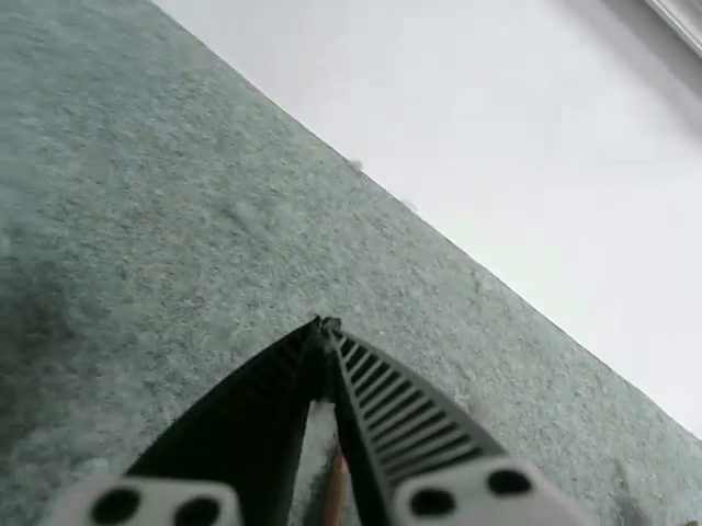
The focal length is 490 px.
How far does the camera sit from the white wall at 494,132 (m)? Round it.
Answer:
0.41 m.
Which has the larger distance to the camera, pixel 591,158 or pixel 245,317?
Answer:
Pixel 591,158.
How far is pixel 251,92 from me, looking through this camera (m)? Round it.
Answer:
0.42 m.
